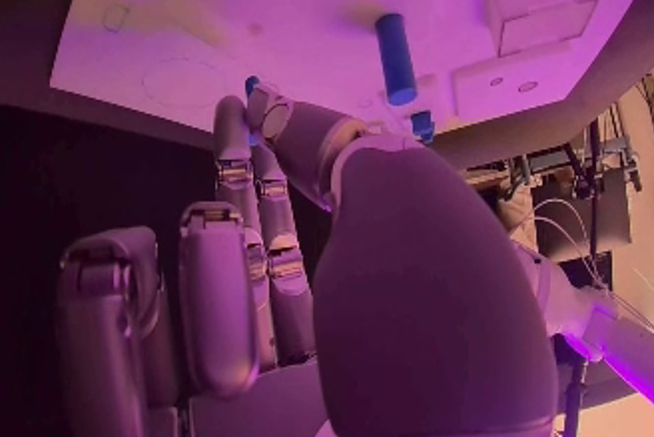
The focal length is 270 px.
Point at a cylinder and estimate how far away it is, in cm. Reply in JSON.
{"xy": [393, 50], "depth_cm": 12.7}
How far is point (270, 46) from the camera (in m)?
0.155
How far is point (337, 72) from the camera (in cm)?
19.5
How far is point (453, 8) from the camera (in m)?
0.138
